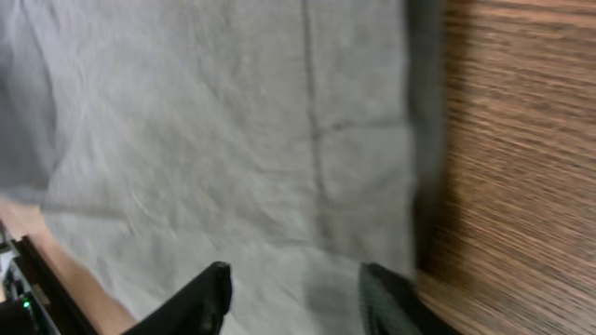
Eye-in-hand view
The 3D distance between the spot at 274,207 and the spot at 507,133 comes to 3 in.
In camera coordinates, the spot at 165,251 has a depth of 8 in.
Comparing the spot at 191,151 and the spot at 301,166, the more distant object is the spot at 191,151.
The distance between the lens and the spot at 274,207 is 5 in.
